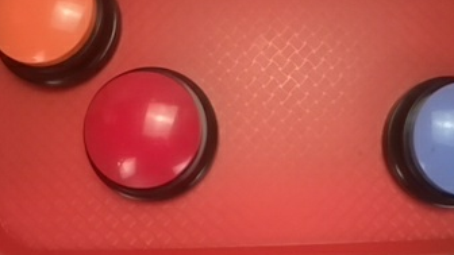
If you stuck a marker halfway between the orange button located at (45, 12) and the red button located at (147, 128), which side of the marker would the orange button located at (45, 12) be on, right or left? left
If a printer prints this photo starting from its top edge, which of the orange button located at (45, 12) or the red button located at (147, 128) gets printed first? the orange button
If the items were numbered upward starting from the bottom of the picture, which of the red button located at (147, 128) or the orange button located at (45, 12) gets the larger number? the orange button
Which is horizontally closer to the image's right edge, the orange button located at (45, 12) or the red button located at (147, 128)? the red button
